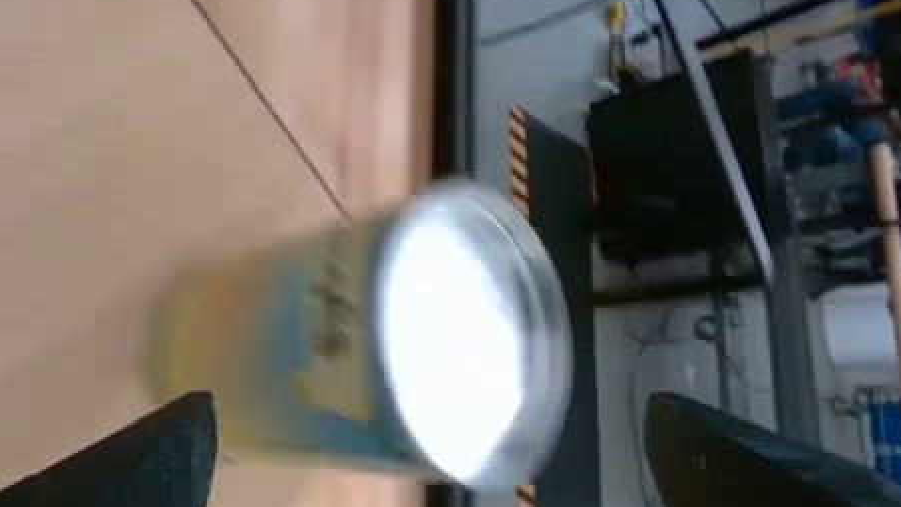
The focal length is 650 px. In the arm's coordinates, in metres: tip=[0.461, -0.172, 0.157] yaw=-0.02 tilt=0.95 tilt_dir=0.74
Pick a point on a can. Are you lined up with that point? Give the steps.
Can: pixel (373, 339)
Going straight down, the gripper lands at: (133, 433)
Offset right in the picture ≈ 0.005 m
Offset up in the picture ≈ 0.017 m
Picture right, in the arm's axes = (cos(yaw), sin(yaw)) = (cos(-0.02), sin(-0.02)) = (1.000, -0.020)
Picture up, in the arm's axes = (-sin(yaw), cos(yaw)) = (0.020, 1.000)
Move = offset right * picture right + offset up * picture up = 0.005 * (1.000, -0.020) + 0.017 * (0.020, 1.000) = (0.005, 0.017) m
Target = tip + move = (0.461, -0.172) + (0.005, 0.017) = (0.466, -0.155) m
Length of the move = sqrt(0.005^2 + 0.017^2) = 0.018 m
Lined up (within 0.02 m)? 0.018 < 0.02, so yes
